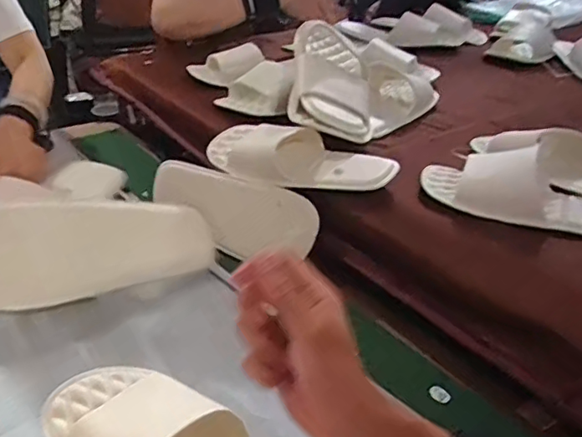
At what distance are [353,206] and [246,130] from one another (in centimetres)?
17.8

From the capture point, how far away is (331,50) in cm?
84.6

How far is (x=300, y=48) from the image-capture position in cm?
74.7

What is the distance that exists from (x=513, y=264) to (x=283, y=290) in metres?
0.268

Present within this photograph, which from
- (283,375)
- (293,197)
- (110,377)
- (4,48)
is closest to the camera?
(283,375)

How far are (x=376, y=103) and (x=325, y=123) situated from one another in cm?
22.0

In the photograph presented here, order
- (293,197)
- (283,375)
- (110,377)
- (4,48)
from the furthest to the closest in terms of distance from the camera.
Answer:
(4,48)
(293,197)
(110,377)
(283,375)

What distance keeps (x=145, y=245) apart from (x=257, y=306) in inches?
10.03

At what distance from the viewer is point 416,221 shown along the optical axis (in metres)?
0.591

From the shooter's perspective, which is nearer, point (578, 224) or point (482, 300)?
point (482, 300)

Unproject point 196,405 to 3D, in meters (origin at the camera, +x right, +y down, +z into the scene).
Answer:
(-0.074, 0.147, 0.435)

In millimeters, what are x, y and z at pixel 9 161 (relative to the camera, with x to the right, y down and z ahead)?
(-358, -72, 691)

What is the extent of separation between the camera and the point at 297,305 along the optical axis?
1.233 ft

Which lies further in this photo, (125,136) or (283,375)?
(125,136)

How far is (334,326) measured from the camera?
0.371 meters

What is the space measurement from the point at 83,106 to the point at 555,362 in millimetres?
1088

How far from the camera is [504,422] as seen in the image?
0.489 metres

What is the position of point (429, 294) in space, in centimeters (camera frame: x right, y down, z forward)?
(13.5, 7.4, 55.6)

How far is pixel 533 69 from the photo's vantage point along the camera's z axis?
43.11 inches

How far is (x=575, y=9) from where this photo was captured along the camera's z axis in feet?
4.285

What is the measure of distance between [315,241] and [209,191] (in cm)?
14.7

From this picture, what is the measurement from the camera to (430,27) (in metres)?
1.216

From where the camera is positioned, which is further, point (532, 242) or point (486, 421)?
point (532, 242)
